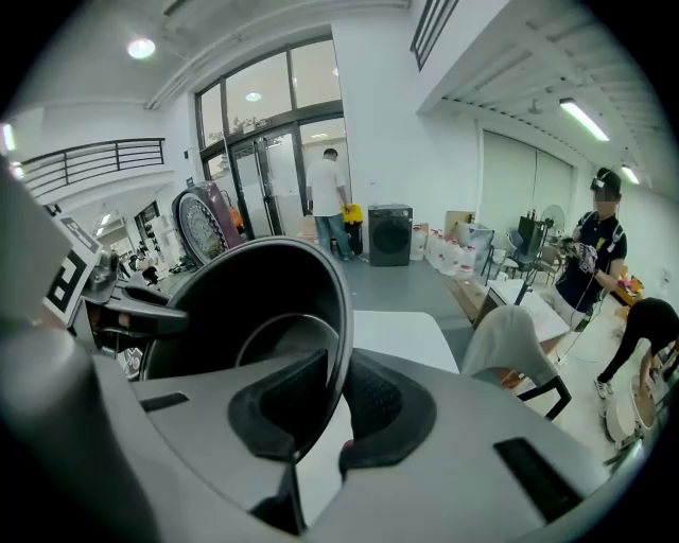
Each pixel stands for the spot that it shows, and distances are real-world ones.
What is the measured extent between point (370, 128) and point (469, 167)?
5.857 feet

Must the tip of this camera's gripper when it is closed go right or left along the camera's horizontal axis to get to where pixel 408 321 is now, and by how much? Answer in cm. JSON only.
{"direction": "right", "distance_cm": 24.0}

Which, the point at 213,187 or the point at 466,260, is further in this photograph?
the point at 466,260

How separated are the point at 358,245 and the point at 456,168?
2.19 meters

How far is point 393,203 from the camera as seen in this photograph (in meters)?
2.56

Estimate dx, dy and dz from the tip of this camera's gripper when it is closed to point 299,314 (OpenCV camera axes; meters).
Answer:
(-0.036, 0.001, 0.074)

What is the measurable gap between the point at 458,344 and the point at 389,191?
2396 millimetres

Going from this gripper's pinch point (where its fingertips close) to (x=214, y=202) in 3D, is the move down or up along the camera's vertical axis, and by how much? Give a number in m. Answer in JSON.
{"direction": "up", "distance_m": 0.182}

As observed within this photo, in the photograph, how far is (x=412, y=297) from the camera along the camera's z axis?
1725 mm

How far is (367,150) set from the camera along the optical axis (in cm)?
225.2

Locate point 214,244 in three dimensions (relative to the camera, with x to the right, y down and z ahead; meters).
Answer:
(-0.309, -0.061, 0.350)

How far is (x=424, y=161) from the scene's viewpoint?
2142mm

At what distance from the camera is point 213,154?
2685mm

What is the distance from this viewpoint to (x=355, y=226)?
2586mm

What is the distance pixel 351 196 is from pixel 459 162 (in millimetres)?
1986

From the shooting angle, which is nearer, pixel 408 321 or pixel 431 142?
pixel 408 321

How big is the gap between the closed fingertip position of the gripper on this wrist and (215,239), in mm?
389

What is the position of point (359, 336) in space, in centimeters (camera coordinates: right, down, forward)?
(6.7, 20.4, 45.4)

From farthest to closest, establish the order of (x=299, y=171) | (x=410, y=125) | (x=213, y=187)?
1. (x=299, y=171)
2. (x=410, y=125)
3. (x=213, y=187)

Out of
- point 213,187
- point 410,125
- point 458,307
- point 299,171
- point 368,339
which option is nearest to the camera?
point 213,187

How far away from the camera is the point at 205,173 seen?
2918 millimetres

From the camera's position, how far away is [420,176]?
2.27m

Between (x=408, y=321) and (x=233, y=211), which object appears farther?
(x=233, y=211)

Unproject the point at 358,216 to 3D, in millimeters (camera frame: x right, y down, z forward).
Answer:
(362, -863, 2606)

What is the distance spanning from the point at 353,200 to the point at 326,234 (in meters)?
0.88

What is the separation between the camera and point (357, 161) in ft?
7.80

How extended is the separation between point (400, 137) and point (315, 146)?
149.5cm
